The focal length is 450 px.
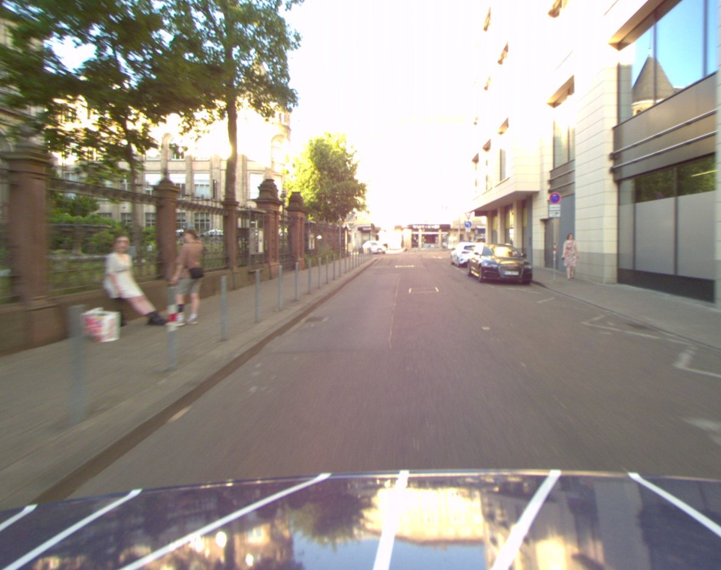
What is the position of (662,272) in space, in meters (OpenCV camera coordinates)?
(8.63, -0.33, 11.93)

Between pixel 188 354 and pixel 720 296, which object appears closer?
pixel 188 354

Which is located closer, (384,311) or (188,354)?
(188,354)

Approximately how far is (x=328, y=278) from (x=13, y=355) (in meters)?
13.1

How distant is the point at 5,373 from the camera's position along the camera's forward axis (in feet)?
18.7

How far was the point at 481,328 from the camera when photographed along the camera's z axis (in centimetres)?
833

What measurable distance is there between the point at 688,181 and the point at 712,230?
2402 centimetres

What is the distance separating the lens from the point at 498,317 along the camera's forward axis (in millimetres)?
9464

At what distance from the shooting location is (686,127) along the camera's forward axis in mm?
10227

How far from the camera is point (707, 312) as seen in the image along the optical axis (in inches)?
374

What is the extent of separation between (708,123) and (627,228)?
16.8 ft

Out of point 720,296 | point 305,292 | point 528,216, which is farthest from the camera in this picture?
point 528,216

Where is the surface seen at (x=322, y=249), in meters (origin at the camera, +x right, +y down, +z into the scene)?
(-1.97, -2.00, 24.70)

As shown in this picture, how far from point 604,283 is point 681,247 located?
12.7 feet

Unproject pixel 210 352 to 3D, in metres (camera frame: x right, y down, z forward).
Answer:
(-2.13, 0.96, 6.86)

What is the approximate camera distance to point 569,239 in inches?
634

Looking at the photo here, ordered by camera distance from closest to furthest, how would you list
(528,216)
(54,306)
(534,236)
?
(54,306) < (534,236) < (528,216)

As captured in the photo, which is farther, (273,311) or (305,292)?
(305,292)

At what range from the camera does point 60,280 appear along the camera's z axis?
7.41 m

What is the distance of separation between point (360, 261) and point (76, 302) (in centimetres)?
1928

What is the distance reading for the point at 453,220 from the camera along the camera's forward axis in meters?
54.0

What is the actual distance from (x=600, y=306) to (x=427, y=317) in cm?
493

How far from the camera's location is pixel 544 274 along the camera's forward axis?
1907 centimetres
